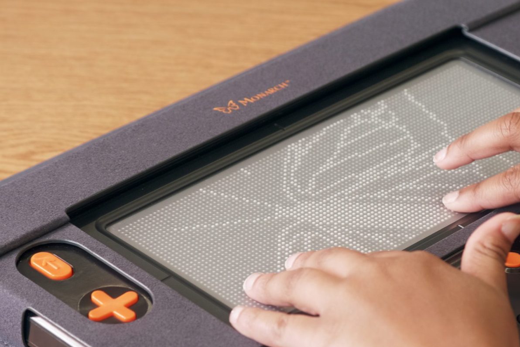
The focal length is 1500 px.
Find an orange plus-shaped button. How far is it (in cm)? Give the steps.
Pixel: (113, 306)
Opposite edges: (88, 312), (136, 302)
Size in the image = √((136 − 88)² + (312 − 302)²) = 49 px
True size ≈ 2.4 cm
Distance from the camera = focal length × true size ÷ size in the image = 1500 × 2.4 ÷ 49 = 73.5 cm
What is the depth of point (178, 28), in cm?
103.7
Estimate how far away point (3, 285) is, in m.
0.74
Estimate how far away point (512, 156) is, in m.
0.85
